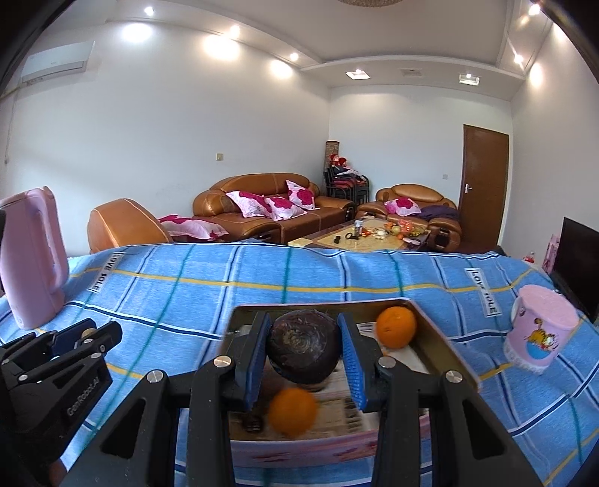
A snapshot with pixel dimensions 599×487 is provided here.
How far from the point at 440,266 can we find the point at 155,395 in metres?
0.368

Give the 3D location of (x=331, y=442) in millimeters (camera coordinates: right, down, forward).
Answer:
(17, 104, 98)

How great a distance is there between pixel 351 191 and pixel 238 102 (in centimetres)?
224.3

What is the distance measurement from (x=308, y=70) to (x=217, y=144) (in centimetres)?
232.3

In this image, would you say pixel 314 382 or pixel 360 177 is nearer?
pixel 314 382

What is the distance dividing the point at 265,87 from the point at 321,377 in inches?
140.17

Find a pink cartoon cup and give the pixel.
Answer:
(539, 333)

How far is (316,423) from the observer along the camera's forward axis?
148 mm

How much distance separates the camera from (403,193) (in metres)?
3.358

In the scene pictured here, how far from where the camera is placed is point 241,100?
93.50 inches

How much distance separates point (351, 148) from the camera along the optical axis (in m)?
3.955

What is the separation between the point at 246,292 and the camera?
11.32 inches

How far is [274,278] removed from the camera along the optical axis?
0.994ft

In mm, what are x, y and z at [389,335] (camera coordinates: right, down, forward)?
(92, 80, 218)

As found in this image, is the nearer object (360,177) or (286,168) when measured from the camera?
(286,168)

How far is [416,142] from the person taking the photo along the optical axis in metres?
3.304

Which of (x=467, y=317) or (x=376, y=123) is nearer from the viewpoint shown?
(x=467, y=317)

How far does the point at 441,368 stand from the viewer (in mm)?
170

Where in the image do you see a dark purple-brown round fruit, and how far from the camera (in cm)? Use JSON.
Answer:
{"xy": [304, 347], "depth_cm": 9.9}
